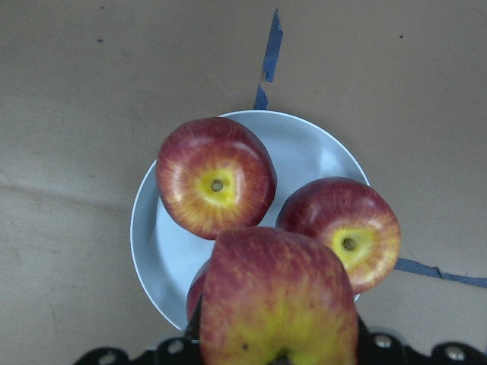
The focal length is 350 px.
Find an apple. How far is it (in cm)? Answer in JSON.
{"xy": [340, 212], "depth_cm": 21.0}
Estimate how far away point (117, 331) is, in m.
0.283
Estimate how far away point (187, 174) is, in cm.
20.1
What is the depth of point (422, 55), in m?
0.267
